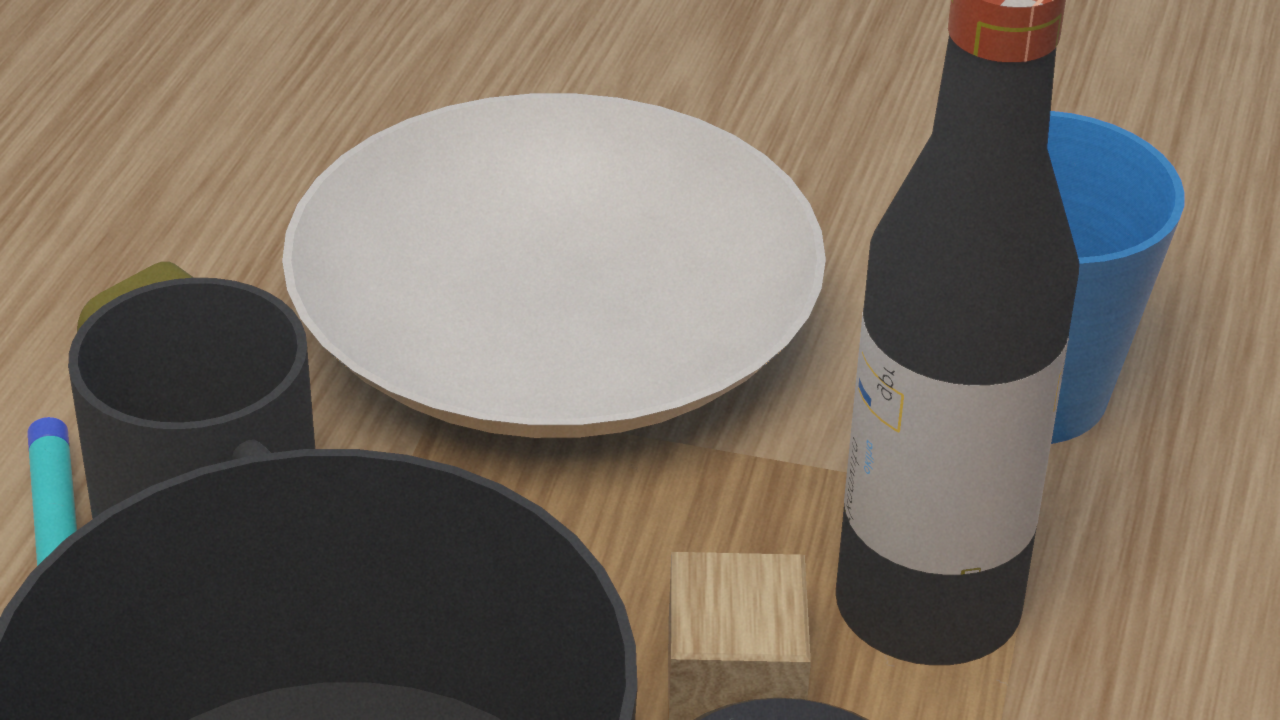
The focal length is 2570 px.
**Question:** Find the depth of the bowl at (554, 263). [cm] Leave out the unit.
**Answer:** 94.6

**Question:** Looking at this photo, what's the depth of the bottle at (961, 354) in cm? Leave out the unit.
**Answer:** 72.0

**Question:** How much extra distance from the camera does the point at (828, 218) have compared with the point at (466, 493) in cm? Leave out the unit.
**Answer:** 25.4

